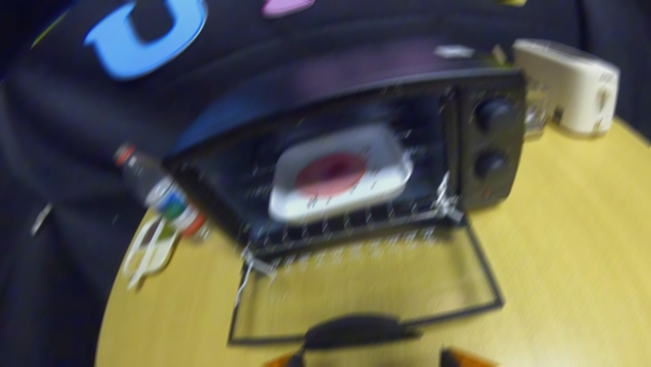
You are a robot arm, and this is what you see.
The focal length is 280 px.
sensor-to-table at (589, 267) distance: 7.1 inches.
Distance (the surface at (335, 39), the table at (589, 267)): 24.3 inches.
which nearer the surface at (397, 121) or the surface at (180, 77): The surface at (397, 121).
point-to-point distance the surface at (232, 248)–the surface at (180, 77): 18.5 inches.
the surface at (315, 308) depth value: 9.9 inches.
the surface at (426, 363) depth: 6.9 inches.
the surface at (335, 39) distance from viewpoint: 21.0 inches.
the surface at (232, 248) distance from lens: 14.4 inches.
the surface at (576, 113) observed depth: 12.2 inches.
